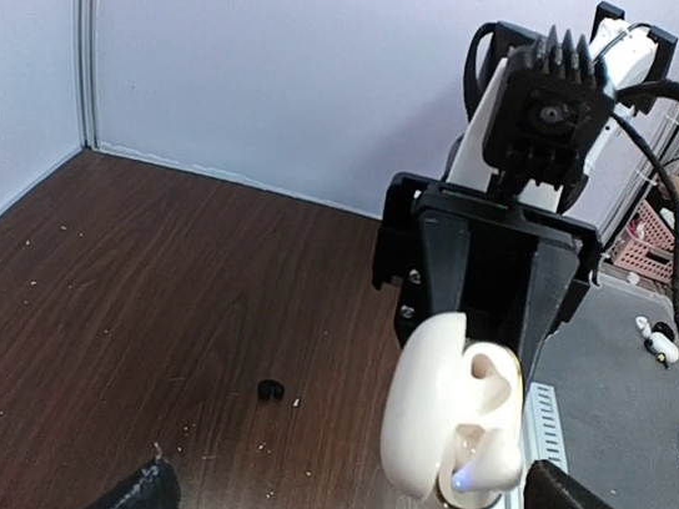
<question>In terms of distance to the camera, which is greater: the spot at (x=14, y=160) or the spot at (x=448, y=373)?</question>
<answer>spot at (x=14, y=160)</answer>
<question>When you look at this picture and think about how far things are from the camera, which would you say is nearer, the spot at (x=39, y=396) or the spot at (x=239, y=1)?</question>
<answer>spot at (x=39, y=396)</answer>
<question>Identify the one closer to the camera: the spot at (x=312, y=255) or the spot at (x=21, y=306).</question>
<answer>spot at (x=21, y=306)</answer>
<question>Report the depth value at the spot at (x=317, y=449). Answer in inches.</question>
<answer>14.3</answer>
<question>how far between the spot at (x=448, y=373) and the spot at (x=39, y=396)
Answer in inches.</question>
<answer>16.2</answer>
